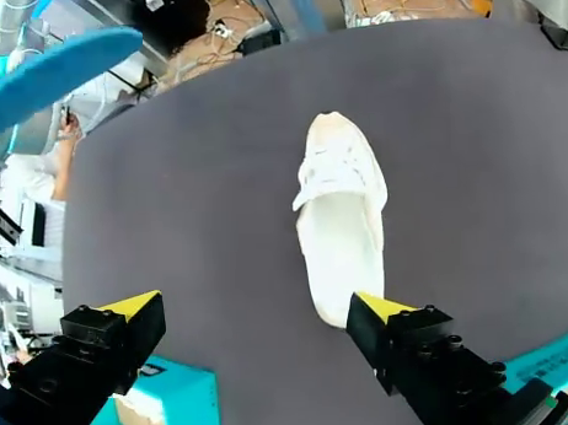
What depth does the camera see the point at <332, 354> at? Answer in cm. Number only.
34.1
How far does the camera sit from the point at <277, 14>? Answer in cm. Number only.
69.0
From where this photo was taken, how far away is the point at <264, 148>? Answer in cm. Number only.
44.0
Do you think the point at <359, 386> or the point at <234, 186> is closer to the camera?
point at <359, 386>
